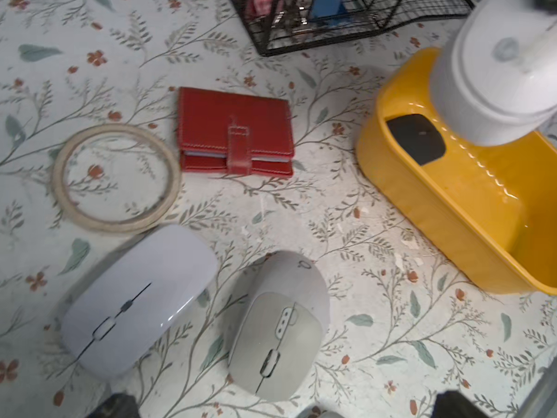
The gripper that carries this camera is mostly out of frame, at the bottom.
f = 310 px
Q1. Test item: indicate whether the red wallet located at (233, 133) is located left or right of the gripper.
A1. left

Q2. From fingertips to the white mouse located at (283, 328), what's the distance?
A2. about 12.5 cm

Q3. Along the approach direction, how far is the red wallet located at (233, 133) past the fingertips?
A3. about 22.0 cm

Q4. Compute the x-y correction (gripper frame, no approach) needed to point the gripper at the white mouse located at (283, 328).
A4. right: 0.1 cm; down: 6.9 cm

